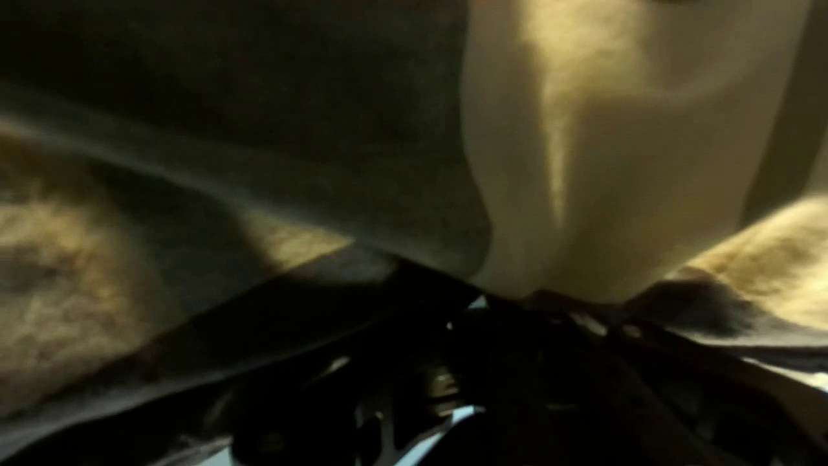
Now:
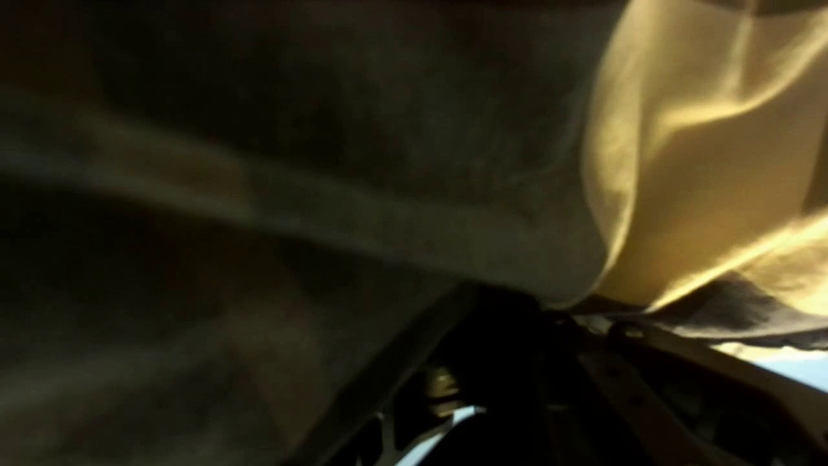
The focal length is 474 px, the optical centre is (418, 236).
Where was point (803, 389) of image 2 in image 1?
on the gripper
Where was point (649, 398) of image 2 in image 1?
on the gripper
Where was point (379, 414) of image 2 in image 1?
on the gripper
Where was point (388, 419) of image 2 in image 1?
on the gripper
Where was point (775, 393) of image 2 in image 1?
on the gripper
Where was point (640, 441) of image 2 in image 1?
on the gripper
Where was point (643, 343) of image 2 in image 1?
on the gripper
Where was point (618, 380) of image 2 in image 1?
on the gripper
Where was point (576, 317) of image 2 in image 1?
on the gripper
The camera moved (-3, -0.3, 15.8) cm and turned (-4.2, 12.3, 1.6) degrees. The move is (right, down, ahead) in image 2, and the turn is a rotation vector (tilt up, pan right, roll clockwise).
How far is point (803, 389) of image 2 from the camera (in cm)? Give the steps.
Match in image 1: it moves with the camera, so can't triangulate
Depth ≈ 9.7 cm
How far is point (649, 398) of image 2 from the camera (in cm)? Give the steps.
Match in image 1: it moves with the camera, so can't triangulate
Depth ≈ 8.9 cm
